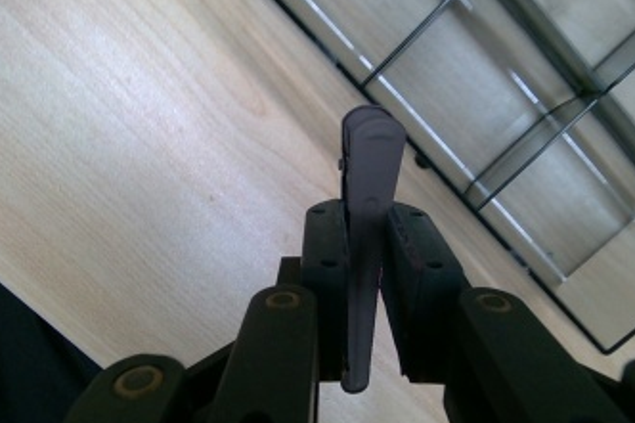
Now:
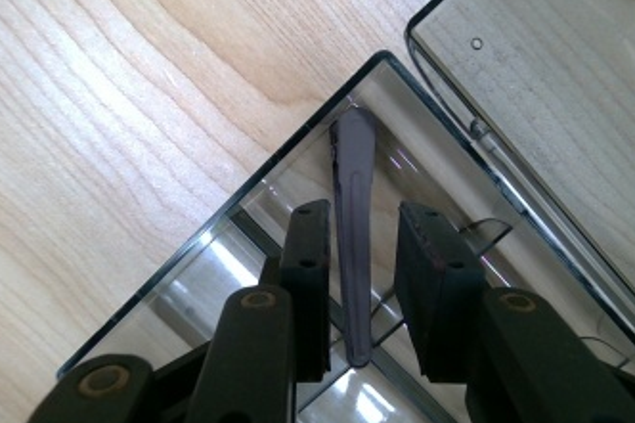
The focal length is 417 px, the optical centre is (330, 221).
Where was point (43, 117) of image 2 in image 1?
out of view
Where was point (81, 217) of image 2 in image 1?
out of view
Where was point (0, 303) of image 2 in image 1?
out of view
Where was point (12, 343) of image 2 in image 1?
[110, 25]
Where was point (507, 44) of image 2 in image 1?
out of view
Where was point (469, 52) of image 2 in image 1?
out of view
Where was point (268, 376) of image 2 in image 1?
on the gripper
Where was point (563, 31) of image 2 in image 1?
out of view
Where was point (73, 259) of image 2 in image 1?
out of view
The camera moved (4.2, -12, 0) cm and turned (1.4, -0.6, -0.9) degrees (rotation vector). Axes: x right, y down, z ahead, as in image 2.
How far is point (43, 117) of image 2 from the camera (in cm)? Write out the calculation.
In image 1: out of view, so can't triangulate
Depth by eye ≈ 14.5 cm
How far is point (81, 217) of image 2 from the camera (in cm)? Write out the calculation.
In image 1: out of view, so can't triangulate
Depth by eye ≈ 15.1 cm
